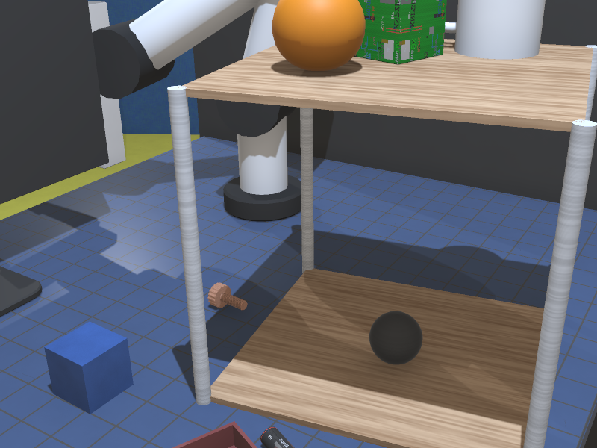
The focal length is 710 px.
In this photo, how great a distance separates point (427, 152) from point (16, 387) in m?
0.781

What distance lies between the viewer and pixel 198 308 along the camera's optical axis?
2.122 feet

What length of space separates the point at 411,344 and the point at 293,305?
18.4cm

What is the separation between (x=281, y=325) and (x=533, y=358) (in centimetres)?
27.6

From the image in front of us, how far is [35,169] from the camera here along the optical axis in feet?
3.079

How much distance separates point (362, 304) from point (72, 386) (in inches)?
13.55

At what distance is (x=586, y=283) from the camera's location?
90.0 cm

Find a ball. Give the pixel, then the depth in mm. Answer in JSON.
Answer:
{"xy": [395, 337], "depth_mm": 706}

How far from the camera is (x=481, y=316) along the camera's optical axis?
818 mm

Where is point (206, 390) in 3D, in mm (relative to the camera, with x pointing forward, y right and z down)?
(685, -90, 162)

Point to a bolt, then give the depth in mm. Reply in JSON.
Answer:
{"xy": [224, 297], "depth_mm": 846}

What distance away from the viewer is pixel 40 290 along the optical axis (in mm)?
892

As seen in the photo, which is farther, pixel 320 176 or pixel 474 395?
pixel 320 176

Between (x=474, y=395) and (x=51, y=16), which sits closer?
(x=474, y=395)

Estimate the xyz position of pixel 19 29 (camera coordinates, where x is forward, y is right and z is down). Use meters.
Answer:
(0.873, -0.346, -0.241)

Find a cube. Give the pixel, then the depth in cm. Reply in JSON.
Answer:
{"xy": [89, 366], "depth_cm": 66.6}

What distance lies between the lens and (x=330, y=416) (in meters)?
0.664

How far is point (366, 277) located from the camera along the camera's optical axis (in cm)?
92.3

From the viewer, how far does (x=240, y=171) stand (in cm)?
110.7

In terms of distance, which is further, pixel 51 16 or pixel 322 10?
pixel 51 16
